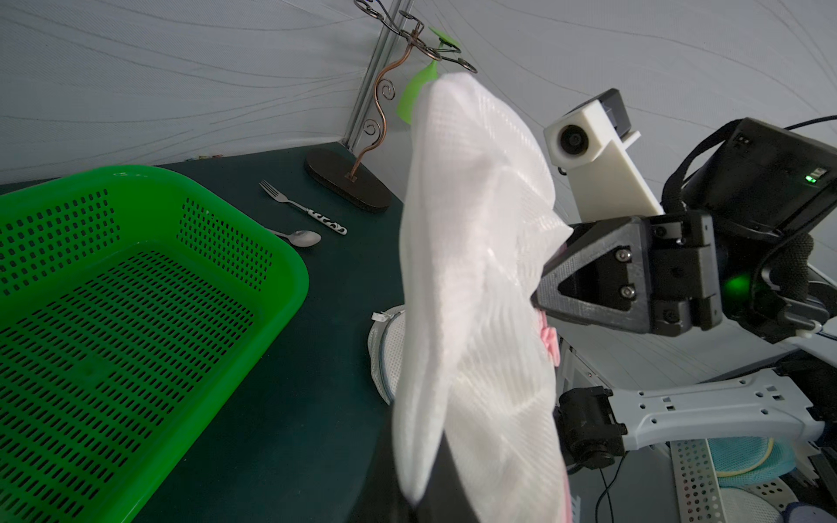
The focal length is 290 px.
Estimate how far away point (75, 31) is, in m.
0.34
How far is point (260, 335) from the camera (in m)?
0.30
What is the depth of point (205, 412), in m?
0.24
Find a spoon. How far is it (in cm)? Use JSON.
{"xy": [303, 238], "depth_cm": 51.8}
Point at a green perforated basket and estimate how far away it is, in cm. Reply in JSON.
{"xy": [152, 291], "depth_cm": 35.7}
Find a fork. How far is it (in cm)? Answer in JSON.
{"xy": [266, 186], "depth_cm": 56.8}
